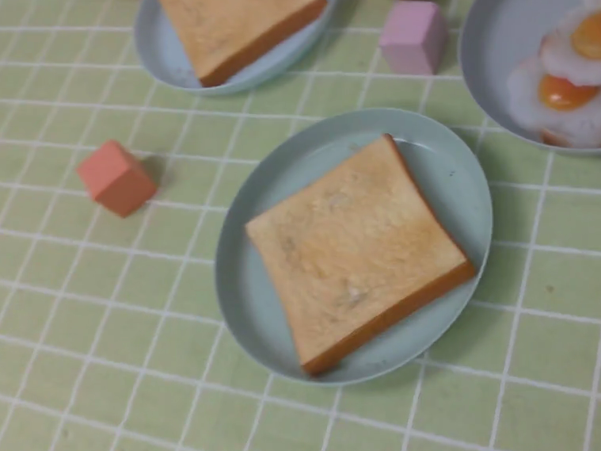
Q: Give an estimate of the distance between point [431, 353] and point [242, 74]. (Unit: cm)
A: 28.0 cm
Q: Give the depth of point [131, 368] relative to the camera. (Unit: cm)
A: 49.8 cm
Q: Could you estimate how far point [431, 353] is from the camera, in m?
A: 0.409 m
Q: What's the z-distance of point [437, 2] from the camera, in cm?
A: 52.7 cm
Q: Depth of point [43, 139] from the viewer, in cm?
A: 64.3 cm
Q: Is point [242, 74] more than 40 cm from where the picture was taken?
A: yep
